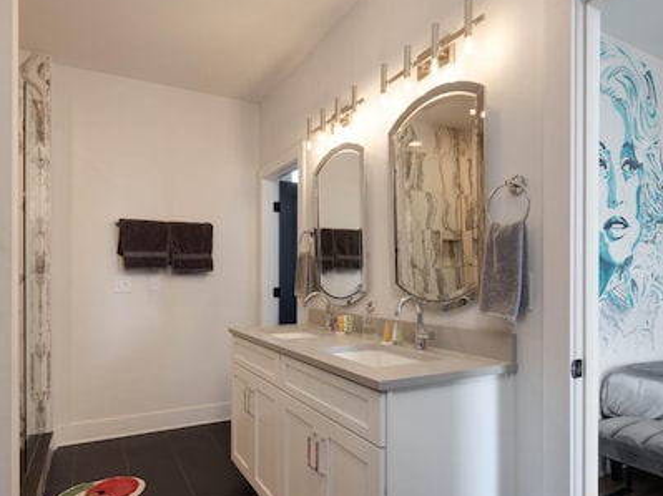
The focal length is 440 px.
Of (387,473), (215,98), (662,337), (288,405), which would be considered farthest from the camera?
(215,98)

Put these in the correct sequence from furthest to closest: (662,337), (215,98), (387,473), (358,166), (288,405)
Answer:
(215,98), (662,337), (358,166), (288,405), (387,473)

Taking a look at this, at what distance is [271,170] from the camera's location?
11.8 ft

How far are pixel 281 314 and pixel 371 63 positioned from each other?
2210 mm

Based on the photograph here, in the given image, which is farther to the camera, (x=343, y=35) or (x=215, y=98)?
(x=215, y=98)

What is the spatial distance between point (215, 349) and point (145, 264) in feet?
2.93

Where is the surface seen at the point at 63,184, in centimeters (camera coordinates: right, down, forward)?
(-192, -44, 314)

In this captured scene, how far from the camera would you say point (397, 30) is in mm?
2181

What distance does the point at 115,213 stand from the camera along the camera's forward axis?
3.32 meters

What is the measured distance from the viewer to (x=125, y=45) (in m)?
2.99

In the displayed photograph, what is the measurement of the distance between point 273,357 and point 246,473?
0.77 metres

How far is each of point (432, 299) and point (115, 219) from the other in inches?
100

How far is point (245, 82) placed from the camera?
3.55 meters

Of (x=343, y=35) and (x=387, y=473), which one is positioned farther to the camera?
(x=343, y=35)

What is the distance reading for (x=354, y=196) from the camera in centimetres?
247

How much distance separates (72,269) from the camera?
3.13 meters

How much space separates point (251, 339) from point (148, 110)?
225 cm

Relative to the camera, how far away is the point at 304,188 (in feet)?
10.0

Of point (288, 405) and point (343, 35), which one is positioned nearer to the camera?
point (288, 405)

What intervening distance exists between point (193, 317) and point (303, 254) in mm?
1188

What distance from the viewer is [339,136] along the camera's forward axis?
8.68ft

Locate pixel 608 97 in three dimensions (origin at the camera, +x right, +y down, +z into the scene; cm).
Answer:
(171, -92, 288)

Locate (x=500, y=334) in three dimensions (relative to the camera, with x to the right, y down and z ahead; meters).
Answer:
(0.59, 0.31, 1.53)
